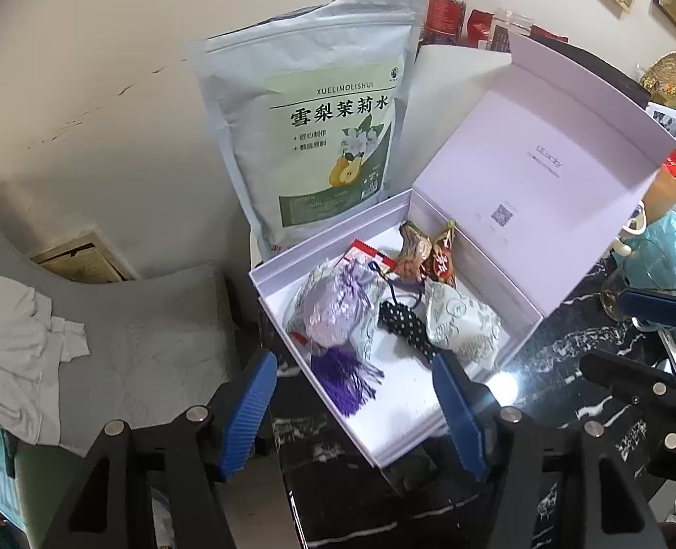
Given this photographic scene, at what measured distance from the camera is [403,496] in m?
0.263

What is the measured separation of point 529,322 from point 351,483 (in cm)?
28.1

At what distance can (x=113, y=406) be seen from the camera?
0.562 m

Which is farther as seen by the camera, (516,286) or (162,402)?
(162,402)

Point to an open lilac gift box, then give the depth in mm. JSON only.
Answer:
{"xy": [409, 411], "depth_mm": 313}

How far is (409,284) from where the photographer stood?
0.388 metres

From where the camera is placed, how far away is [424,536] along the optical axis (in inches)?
9.22

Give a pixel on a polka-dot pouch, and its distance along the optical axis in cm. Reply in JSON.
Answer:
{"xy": [404, 325], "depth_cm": 34.5}

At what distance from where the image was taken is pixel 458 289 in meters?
0.385

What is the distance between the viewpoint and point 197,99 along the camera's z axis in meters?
0.440

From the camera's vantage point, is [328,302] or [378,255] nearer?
[328,302]

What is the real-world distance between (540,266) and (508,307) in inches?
2.68

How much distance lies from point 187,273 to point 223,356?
26.1cm

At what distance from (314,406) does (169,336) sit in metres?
0.513

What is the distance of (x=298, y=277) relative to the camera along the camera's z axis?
1.246 feet

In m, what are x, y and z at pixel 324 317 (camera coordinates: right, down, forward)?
(-0.013, 0.039, 0.278)

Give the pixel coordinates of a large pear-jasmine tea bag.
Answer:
(319, 139)

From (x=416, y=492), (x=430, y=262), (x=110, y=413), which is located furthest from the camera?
(x=110, y=413)

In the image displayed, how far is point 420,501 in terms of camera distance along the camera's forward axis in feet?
0.850

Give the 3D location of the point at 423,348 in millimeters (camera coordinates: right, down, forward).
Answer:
(97, 85, 334)
